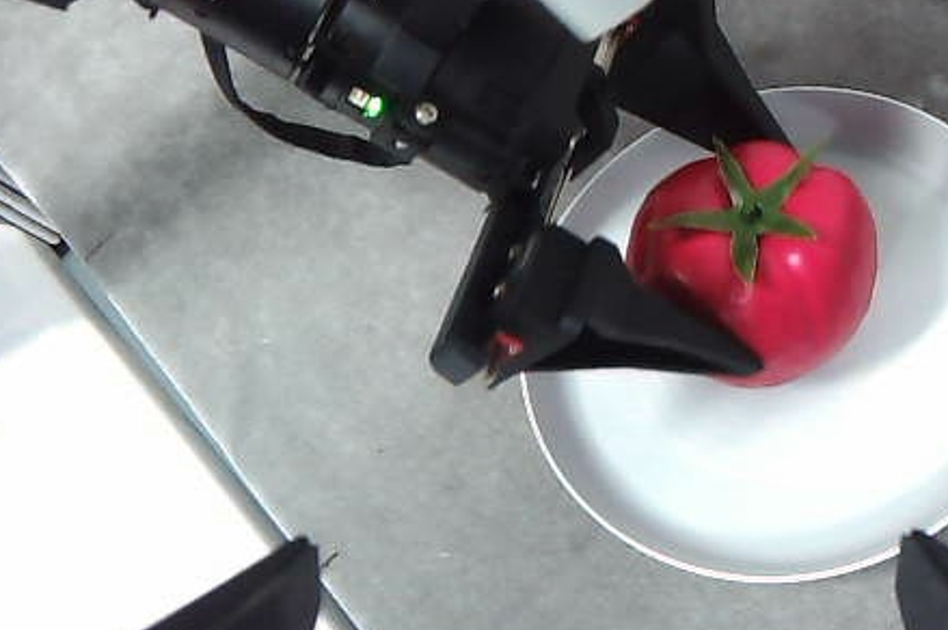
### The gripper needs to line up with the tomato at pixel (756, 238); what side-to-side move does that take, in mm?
43 mm to the right.

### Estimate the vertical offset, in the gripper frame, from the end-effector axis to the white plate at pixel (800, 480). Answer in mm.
94 mm down.

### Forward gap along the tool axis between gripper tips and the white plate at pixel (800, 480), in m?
0.185 m.

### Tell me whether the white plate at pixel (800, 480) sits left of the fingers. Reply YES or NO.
NO.

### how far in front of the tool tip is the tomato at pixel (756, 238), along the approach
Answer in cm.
17.0 cm.

